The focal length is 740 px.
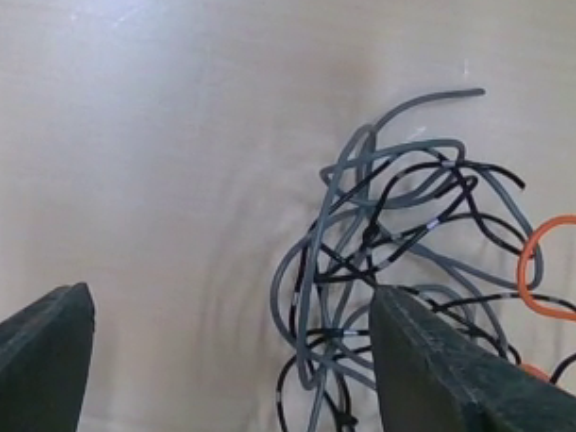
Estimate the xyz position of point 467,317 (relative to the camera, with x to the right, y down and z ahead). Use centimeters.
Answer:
(5.0, 2.9, 21.0)

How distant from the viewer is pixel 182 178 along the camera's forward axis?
0.197 m

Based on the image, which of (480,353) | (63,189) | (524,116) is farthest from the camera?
(524,116)

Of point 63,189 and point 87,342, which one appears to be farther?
point 63,189

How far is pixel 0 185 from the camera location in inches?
7.44

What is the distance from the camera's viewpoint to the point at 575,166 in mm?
217

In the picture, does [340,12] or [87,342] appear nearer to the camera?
[87,342]

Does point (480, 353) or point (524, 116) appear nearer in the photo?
point (480, 353)

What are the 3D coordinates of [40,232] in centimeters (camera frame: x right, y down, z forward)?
(-6.5, 0.4, 19.1)

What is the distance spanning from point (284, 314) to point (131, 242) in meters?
0.045

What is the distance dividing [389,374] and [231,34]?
0.346 ft

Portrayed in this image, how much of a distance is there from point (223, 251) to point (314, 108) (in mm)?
46

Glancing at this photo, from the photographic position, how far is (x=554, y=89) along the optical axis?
0.216 m

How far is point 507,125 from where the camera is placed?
213mm

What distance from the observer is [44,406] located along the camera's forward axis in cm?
11.9

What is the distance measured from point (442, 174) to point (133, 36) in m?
0.093

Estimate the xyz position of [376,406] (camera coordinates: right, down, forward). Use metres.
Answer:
(0.024, 0.053, 0.206)

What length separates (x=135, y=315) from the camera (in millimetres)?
194

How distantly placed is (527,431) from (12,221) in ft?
0.490

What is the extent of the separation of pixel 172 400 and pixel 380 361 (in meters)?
0.071

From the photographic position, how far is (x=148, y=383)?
0.639ft

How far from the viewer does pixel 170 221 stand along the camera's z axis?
7.73 inches

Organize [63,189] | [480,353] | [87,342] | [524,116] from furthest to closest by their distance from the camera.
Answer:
[524,116] > [63,189] > [87,342] > [480,353]
